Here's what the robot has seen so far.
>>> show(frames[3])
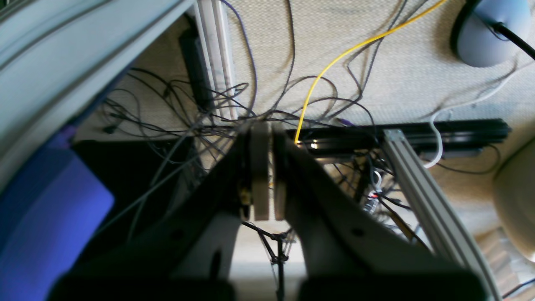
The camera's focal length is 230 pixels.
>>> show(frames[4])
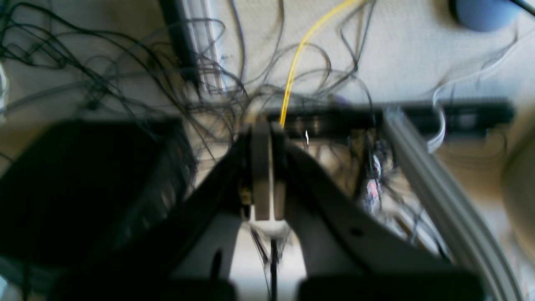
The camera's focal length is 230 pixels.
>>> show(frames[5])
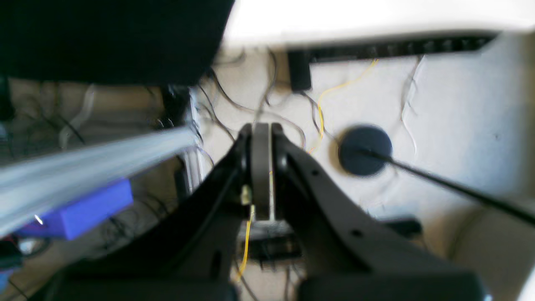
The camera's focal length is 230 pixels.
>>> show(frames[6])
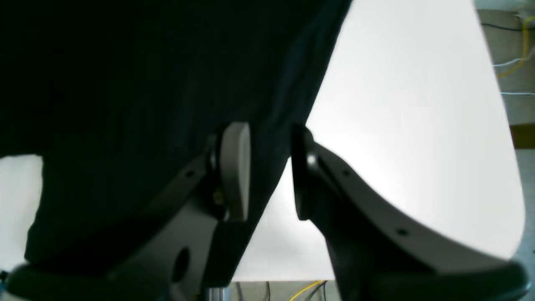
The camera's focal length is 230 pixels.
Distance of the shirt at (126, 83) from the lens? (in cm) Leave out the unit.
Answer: 24.0
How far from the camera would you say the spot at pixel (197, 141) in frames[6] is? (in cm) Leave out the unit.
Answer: 22.9
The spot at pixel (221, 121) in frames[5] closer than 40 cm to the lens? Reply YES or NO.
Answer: NO.
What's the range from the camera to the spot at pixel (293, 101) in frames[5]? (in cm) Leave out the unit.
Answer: 85.7
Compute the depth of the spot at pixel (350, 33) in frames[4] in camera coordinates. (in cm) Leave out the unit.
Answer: 57.4
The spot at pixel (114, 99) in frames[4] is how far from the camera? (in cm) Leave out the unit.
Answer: 68.8
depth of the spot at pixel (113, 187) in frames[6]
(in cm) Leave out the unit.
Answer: 22.4
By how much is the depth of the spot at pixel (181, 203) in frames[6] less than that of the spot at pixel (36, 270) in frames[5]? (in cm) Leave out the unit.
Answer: 85.0
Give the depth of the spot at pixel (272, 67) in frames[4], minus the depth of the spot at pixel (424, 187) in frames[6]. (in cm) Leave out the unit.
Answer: 41.5
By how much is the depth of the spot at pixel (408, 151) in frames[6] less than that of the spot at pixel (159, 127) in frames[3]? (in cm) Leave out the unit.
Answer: 51.1
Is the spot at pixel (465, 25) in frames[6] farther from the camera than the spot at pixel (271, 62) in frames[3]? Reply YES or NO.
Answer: NO.
